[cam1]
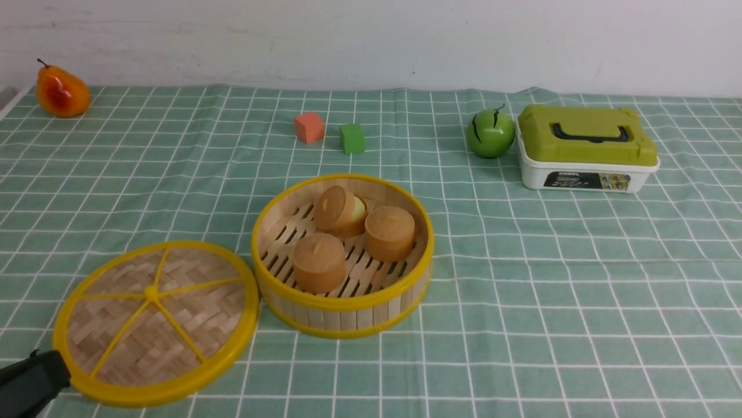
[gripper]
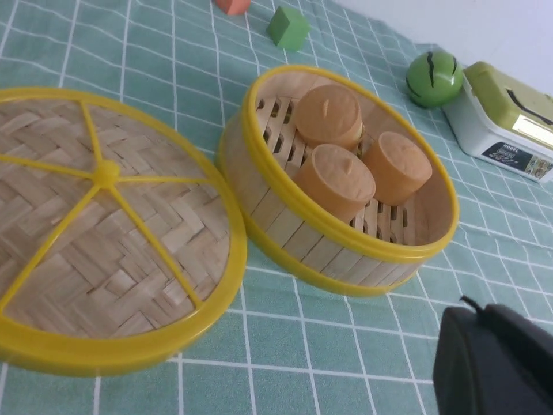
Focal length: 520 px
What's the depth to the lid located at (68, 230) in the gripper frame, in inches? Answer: 11.8 inches
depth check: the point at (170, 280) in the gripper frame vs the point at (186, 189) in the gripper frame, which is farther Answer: The point at (186, 189) in the gripper frame
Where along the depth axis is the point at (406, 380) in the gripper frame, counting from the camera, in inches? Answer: 15.6 inches
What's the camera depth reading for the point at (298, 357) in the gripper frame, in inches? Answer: 14.2 inches
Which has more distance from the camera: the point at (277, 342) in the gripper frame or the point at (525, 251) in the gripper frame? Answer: The point at (525, 251) in the gripper frame
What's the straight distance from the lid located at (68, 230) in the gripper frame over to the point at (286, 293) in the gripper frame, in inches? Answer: 6.5 inches
